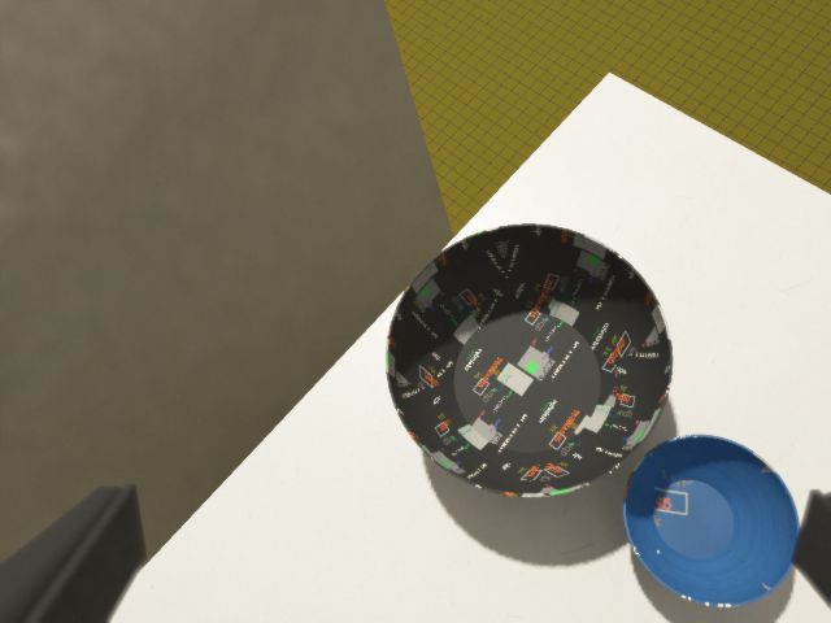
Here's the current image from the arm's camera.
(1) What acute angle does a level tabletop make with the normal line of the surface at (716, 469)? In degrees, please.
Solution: 36°
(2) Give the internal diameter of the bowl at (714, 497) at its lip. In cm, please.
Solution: 8.1 cm
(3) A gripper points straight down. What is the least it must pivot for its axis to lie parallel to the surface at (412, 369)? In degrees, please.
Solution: 23°
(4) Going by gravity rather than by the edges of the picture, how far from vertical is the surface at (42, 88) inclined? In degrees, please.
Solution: 0°
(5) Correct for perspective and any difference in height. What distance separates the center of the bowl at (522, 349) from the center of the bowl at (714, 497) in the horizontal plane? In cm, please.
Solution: 12.2 cm
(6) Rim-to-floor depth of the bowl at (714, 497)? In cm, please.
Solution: 3.5 cm
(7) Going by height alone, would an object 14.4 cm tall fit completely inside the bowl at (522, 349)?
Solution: nope
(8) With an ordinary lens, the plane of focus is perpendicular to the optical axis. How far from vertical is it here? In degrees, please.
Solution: 67°
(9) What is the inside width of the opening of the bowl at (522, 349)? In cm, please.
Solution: 14.9 cm
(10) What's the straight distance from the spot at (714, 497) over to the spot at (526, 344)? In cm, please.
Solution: 13.8 cm
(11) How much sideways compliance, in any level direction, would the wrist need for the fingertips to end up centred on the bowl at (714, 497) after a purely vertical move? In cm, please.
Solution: 9.4 cm
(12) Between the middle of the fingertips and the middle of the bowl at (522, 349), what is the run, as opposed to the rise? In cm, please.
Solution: 9.2 cm
